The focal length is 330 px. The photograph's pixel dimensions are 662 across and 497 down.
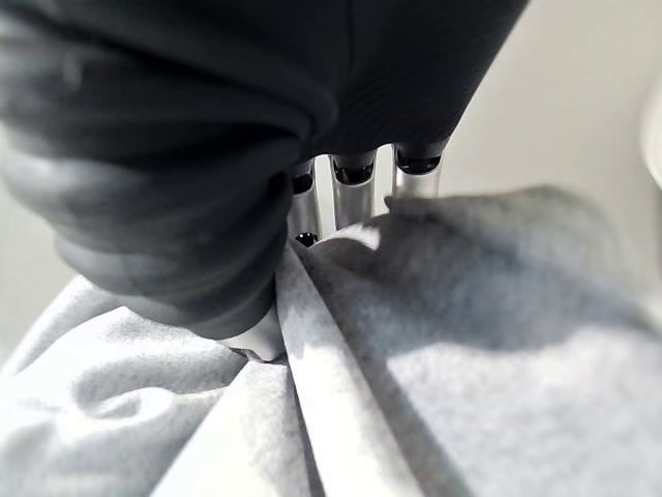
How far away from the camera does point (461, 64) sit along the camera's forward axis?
0.230ft

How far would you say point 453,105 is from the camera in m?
0.085

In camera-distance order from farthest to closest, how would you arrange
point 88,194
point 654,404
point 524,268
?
point 524,268, point 654,404, point 88,194

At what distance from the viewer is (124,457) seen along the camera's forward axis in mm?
94

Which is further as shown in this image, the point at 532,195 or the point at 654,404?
the point at 532,195

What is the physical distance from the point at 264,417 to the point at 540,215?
9.8cm

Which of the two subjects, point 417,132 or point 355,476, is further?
point 417,132

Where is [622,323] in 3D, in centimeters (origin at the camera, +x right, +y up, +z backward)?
(8.0, -1.5, -8.5)

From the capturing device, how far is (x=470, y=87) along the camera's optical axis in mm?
81

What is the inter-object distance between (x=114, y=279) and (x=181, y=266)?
0.014 meters

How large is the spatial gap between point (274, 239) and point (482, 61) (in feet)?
0.205

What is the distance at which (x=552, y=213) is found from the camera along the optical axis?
3.88 inches

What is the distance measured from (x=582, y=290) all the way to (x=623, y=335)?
0.58 inches

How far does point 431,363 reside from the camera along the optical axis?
94 millimetres

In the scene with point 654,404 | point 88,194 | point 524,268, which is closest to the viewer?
point 88,194

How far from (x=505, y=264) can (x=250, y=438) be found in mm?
90

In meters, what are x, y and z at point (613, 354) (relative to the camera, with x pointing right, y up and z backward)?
(0.075, -0.023, -0.082)

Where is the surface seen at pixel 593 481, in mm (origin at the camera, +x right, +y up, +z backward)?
(63, -49, -73)

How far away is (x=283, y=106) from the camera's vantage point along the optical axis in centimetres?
6.2

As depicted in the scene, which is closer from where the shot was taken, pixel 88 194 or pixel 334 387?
pixel 88 194

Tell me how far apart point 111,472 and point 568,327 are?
137 mm

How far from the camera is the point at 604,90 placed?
398 mm

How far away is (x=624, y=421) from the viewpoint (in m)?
0.075
